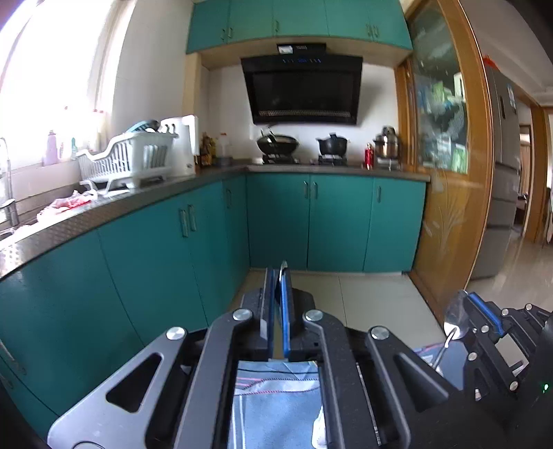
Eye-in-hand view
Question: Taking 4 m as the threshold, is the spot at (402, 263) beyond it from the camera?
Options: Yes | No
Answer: No

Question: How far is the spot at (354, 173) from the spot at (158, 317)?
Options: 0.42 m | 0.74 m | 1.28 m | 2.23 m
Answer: 1.28 m

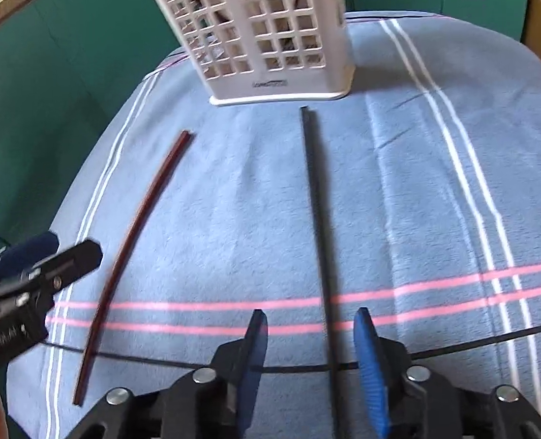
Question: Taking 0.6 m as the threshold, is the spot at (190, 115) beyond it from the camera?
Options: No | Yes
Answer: No

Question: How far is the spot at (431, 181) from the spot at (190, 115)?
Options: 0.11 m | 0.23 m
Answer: 0.23 m

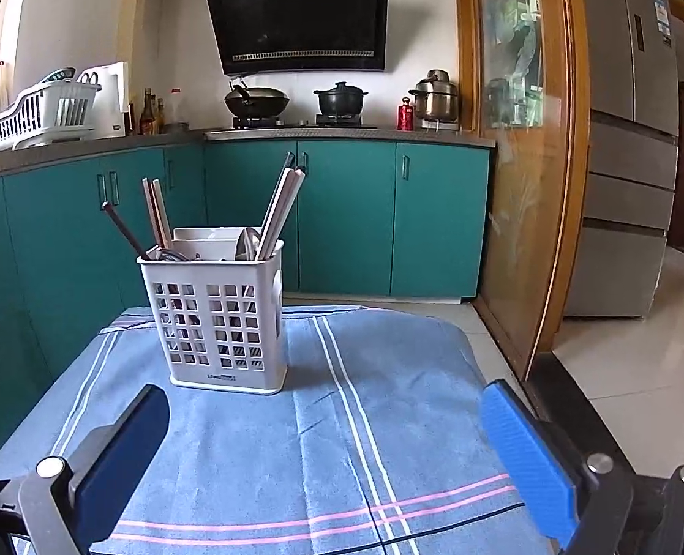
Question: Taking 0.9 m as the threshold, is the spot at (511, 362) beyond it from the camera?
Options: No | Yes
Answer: Yes

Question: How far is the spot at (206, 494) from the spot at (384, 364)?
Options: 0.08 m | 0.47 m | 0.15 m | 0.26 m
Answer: 0.26 m

